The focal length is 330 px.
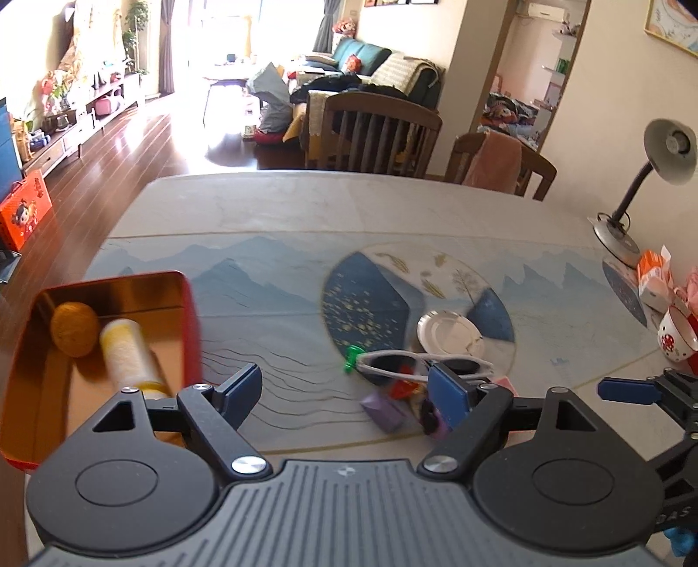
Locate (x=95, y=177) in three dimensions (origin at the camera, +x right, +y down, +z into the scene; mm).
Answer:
(-1892, -861, 1829)

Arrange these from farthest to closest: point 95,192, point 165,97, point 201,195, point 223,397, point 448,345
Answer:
point 165,97
point 95,192
point 201,195
point 448,345
point 223,397

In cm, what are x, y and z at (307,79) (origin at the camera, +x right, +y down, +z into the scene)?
(-28.7, -162.6, 212.3)

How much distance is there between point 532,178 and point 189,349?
1296mm

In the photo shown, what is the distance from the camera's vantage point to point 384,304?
37.3 cm

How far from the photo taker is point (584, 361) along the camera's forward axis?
1.171 feet

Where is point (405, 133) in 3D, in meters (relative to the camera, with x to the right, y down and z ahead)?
(0.241, -0.631, 1.187)

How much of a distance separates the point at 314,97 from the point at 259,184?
4.688 ft

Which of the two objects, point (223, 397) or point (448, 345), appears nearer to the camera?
point (223, 397)

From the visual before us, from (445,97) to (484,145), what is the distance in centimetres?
115.8

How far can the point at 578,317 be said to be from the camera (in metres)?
0.417

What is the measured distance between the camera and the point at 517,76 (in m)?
3.522

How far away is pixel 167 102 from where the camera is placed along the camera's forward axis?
317.4 cm

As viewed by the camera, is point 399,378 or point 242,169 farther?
point 242,169

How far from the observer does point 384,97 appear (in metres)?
1.040

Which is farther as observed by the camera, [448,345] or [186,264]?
[186,264]

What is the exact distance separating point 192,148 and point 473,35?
2.234 meters

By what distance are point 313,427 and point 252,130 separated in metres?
2.625

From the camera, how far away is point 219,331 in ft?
1.020

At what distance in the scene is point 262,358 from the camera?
0.980 feet

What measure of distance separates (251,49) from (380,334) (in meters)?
4.736

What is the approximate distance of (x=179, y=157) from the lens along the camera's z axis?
7.024 feet

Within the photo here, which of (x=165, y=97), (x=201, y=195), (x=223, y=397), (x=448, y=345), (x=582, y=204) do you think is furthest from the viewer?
(x=165, y=97)
